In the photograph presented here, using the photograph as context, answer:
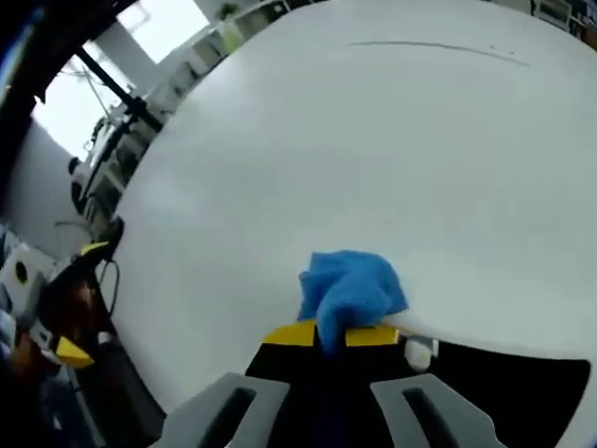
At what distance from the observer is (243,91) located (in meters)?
0.340

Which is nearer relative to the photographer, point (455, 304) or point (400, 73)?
point (455, 304)

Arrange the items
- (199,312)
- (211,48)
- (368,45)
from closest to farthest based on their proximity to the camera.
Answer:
(199,312)
(368,45)
(211,48)

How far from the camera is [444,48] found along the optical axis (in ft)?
0.643

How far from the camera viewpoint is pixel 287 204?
18.8 cm

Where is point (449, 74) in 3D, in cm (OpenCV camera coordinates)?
(17.2, -17.7, 17.4)

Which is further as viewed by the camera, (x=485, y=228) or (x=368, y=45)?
(x=368, y=45)

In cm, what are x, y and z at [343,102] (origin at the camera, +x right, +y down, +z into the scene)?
(4.7, -13.4, 21.6)

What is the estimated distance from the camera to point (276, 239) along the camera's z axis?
17.8 centimetres

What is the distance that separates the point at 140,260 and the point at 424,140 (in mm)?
380

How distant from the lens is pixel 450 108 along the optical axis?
0.157 meters

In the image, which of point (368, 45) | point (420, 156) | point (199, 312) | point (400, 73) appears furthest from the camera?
point (368, 45)

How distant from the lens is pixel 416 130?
16.4 centimetres

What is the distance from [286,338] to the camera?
0.271 ft

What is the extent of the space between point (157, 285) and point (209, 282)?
0.100 metres

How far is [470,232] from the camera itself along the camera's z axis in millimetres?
116

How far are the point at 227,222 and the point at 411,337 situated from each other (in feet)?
0.598

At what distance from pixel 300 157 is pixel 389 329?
168 mm

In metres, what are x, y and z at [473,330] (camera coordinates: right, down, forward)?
(0.102, 0.066, 0.092)

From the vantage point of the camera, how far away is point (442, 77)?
176 mm

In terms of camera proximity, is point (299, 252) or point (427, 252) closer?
point (427, 252)

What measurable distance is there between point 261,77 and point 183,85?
14.376 feet

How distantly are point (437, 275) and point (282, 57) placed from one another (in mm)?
448
